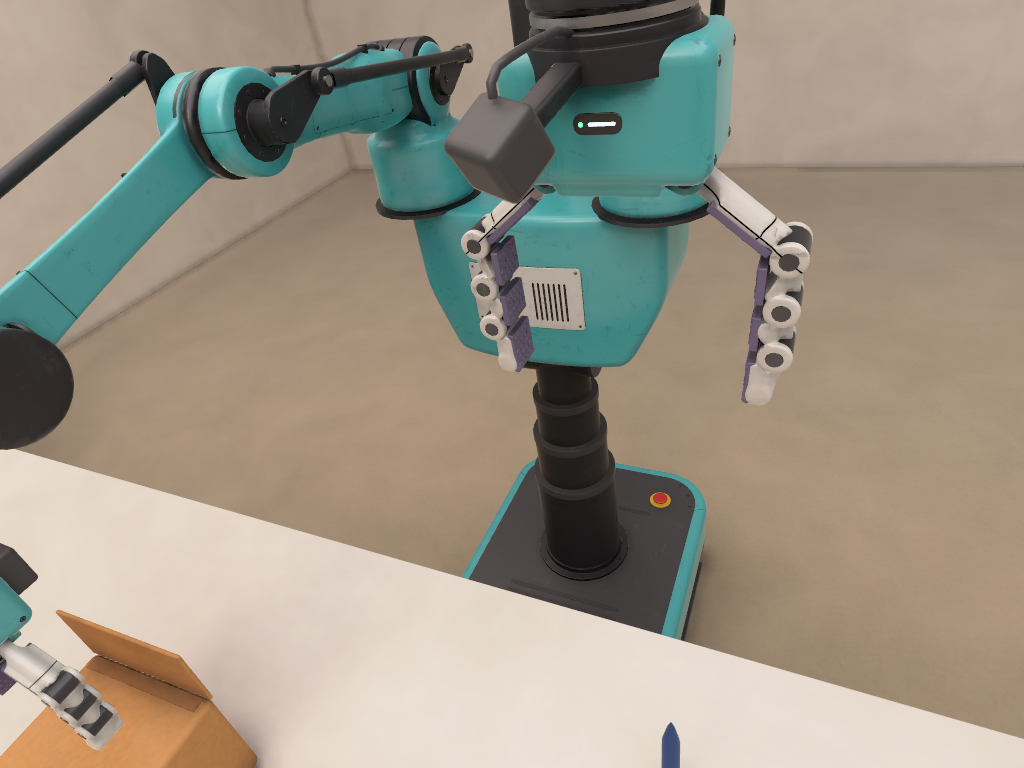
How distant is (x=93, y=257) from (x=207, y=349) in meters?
2.627

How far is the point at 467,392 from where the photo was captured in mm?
2372

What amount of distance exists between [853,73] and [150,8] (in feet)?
12.011

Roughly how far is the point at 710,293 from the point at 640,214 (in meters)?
2.010

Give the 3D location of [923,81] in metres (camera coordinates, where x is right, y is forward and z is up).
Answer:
(2.063, 3.204, 1.516)

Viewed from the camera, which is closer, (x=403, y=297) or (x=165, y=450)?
(x=165, y=450)

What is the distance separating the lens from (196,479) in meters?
2.192

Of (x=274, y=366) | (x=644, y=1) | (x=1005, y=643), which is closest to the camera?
(x=644, y=1)

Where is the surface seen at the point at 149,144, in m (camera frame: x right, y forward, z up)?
(-1.938, 3.417, 1.281)

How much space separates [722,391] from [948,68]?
2333mm

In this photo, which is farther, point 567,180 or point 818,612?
point 818,612

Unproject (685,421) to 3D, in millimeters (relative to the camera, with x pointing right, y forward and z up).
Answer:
(563, 2073, -122)

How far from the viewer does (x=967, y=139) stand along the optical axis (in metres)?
3.273

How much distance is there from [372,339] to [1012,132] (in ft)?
10.827

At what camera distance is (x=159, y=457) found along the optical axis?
2323 millimetres

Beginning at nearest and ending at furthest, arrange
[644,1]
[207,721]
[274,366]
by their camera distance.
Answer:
[644,1], [207,721], [274,366]

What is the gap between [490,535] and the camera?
149.7 cm

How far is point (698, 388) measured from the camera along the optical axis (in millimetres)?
2198

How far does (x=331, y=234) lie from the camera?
12.719 ft

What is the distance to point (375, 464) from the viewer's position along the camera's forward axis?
2.121 m

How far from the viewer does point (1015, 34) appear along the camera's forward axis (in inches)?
116.69

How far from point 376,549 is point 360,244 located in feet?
7.563

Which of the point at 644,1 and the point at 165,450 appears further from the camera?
the point at 165,450
